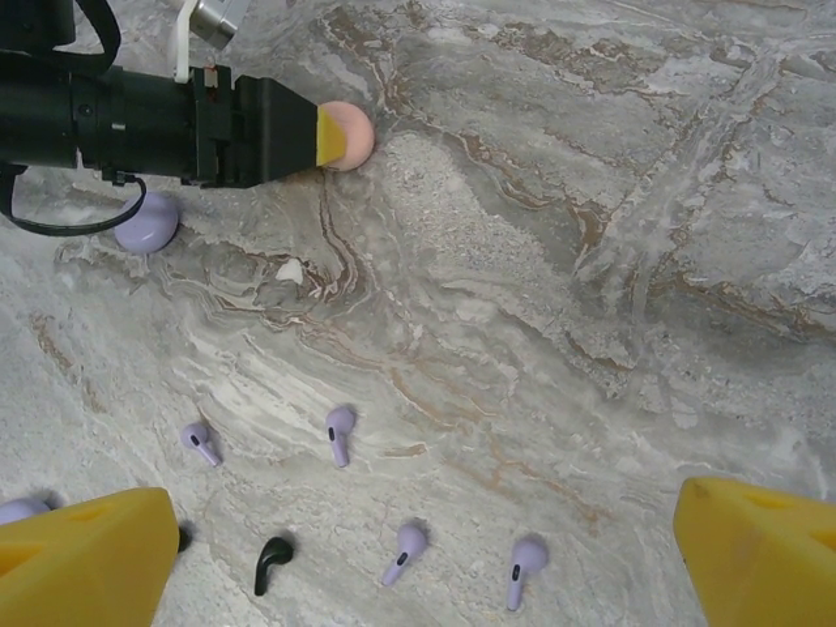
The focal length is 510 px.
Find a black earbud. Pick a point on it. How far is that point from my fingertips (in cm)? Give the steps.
Where the fingertips would meet: pixel (425, 506), depth ≈ 9.4 cm
Black earbud: pixel (276, 550), depth ≈ 28.2 cm
Forward = object depth − fingertip depth = 28.2 − 9.4 = 18.8 cm
Right of the fingertips ≈ -8.1 cm
Down from the fingertips ≈ 9.7 cm
Total distance = √(forward² + right² + down²) = √(18.8² + (-8.1)² + 9.7²) = 22.7 cm
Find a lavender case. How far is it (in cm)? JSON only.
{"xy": [148, 222], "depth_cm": 38.0}
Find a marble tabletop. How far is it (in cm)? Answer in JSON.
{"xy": [588, 196], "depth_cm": 31.6}
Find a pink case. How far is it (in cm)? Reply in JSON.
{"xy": [350, 135], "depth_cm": 35.6}
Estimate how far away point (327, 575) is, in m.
0.28
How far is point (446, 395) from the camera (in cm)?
29.6
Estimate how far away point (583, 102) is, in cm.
34.0
